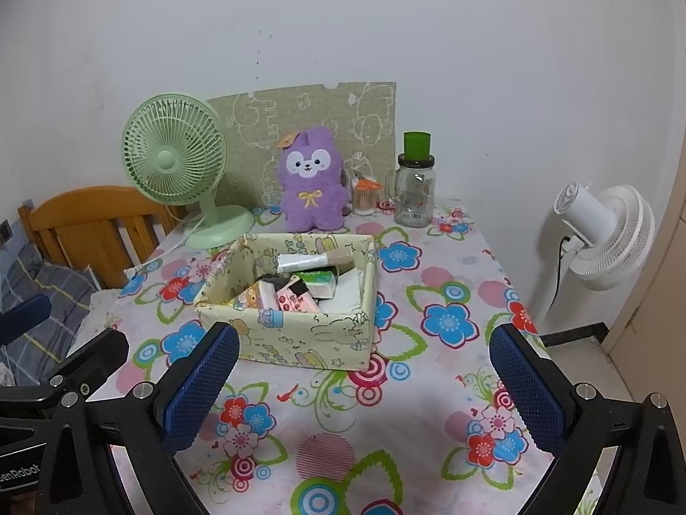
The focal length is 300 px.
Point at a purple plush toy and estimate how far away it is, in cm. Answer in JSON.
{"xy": [315, 196], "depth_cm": 58.7}
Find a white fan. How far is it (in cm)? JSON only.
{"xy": [612, 224], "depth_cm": 54.6}
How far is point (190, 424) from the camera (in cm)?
6.6
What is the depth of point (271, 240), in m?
0.417
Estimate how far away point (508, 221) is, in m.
0.774
